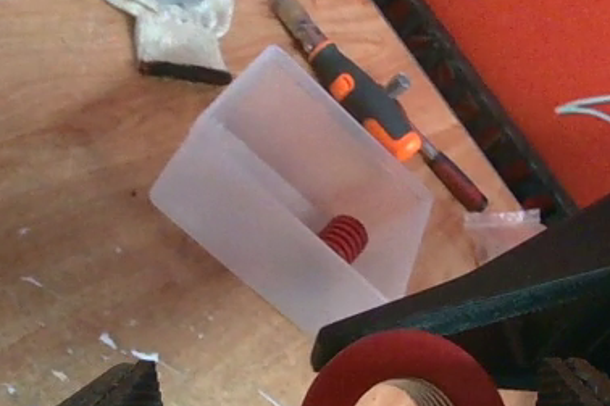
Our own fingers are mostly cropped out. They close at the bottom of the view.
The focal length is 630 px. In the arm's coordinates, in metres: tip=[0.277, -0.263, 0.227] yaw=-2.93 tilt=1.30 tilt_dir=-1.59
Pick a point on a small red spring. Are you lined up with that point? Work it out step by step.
Small red spring: at (344, 232)
Going straight down, the gripper lands at: (333, 396)
Offset right in the picture ≈ 0.139 m
Offset up in the picture ≈ 0.209 m
Picture right, in the arm's axes = (cos(yaw), sin(yaw)) = (cos(-2.93), sin(-2.93)) = (-0.978, -0.210)
Picture up, in the arm's axes = (-sin(yaw), cos(yaw)) = (0.210, -0.978)
Move = offset right × picture right + offset up × picture up = 0.139 × (-0.978, -0.210) + 0.209 × (0.210, -0.978) = (-0.092, -0.234) m
Target = tip + move = (0.277, -0.263) + (-0.092, -0.234) = (0.185, -0.497) m
Length of the move = √((-0.092)² + (-0.234)²) = 0.251 m
Lined up (within 0.02 m)? 0.251 ≥ 0.02, so no
